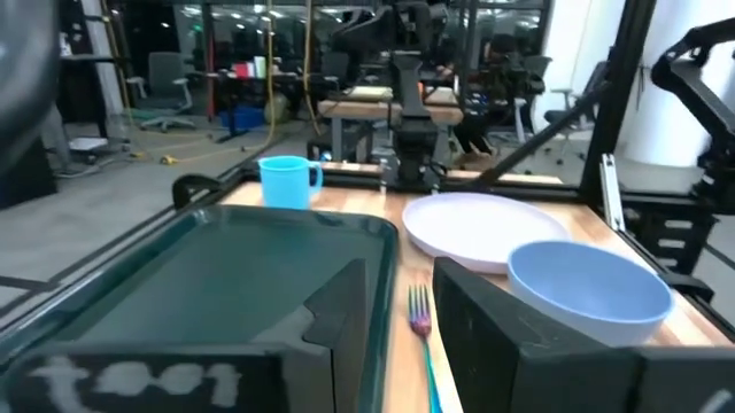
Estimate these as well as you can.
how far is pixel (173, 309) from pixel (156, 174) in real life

approx 3.25 m

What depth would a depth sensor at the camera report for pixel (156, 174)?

The camera is 3.20 m from pixel (156, 174).

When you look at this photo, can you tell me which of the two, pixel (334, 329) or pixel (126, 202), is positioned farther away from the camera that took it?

Looks like pixel (126, 202).

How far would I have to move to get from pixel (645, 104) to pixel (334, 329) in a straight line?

Just about 4.51 m.

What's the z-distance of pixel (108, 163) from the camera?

3.39 m, roughly.

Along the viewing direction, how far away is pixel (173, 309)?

0.42 m or so.

